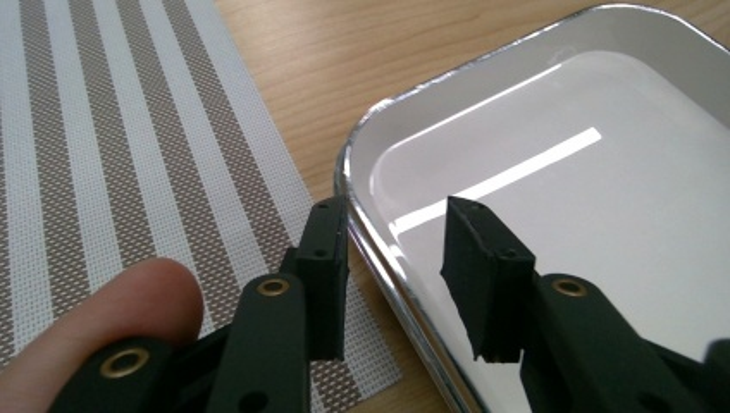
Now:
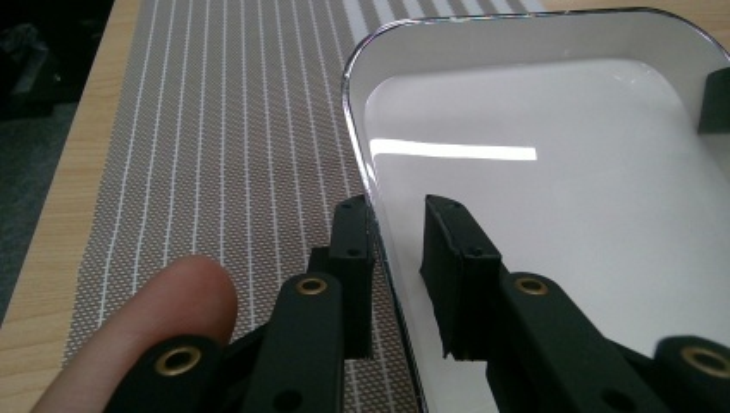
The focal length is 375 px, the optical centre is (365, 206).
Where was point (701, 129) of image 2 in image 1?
out of view
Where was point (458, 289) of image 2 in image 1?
on the gripper
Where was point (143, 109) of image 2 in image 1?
out of view
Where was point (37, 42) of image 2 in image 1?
out of view
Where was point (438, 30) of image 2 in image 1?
moved
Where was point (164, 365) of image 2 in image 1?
on the gripper
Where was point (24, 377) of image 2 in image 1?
out of view
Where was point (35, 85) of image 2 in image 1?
out of view
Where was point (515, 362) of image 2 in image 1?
on the gripper
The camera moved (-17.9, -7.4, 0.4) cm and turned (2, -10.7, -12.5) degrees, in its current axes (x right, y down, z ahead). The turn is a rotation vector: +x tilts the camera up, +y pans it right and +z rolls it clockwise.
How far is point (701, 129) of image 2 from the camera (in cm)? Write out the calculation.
In image 1: out of view, so can't triangulate
Depth ~ 14.2 cm
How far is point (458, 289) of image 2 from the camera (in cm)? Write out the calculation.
In image 1: it moves with the camera, so can't triangulate
Depth ~ 7.4 cm
